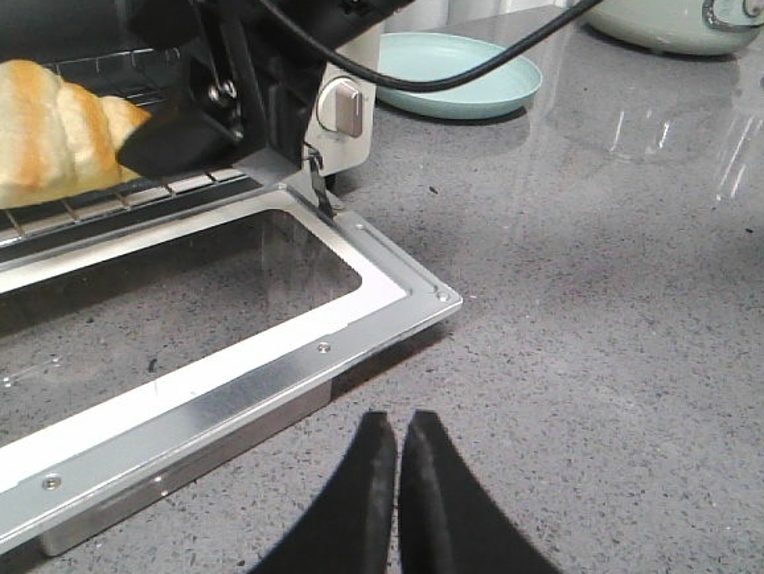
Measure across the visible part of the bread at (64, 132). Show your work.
Real span: about 5.4 cm
Opposite edges: (64, 80), (64, 197)
Span in the image = 197 - 80 = 117 px
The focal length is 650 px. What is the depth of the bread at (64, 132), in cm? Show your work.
Distance = focal length * real span / span in the image = 650 * 5.4 / 117 = 30.0 cm
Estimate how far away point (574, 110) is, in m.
0.655
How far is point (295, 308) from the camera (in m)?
0.373
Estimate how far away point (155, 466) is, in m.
0.250
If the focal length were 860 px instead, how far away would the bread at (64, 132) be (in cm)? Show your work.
Distance = focal length * real span / span in the image = 860 * 5.4 / 117 = 39.7 cm
